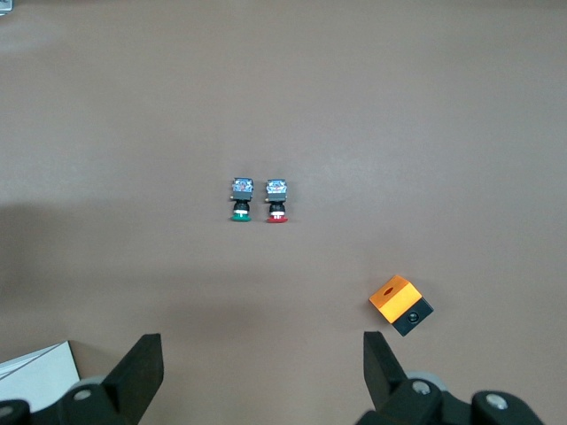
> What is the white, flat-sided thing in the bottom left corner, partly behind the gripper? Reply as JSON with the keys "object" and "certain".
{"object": "a white box or folded piece of paper or card", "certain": false}
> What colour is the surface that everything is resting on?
Greyish beige
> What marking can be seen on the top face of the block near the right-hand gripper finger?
It has a small dark oval mark that looks like a hole.
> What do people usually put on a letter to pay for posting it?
A postage stamp
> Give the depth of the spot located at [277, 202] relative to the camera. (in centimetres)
I'd estimate 64 centimeters.
